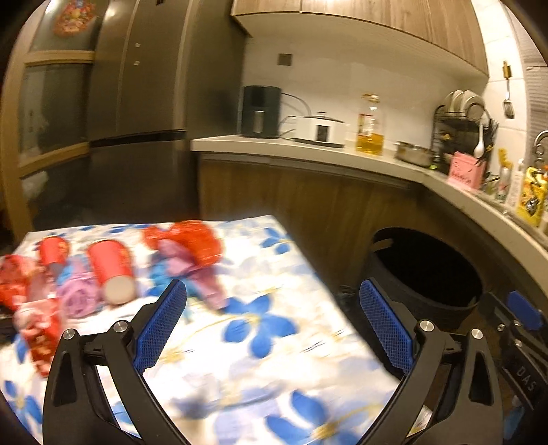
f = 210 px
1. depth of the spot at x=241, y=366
18.1 centimeters
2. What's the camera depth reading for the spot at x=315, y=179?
80.7 centimeters
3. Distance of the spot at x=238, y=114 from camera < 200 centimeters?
yes
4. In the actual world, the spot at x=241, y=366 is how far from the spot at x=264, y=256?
22.8 centimeters
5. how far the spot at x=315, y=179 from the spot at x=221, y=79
74.2 centimeters
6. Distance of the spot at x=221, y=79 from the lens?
91.0 centimeters
